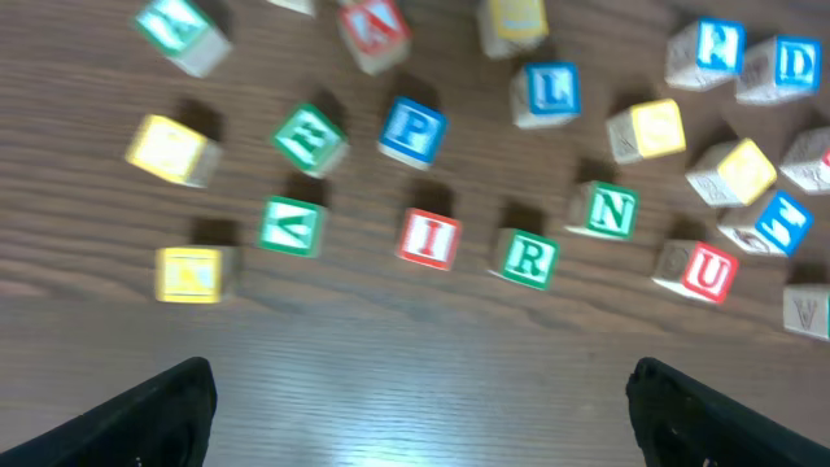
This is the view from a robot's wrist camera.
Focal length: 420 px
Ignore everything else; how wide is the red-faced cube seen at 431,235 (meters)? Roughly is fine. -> 0.03
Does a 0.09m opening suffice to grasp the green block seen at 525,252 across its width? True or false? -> true
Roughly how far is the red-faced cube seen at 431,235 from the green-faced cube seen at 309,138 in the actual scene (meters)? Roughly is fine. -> 0.09
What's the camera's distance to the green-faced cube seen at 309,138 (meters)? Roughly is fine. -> 0.24
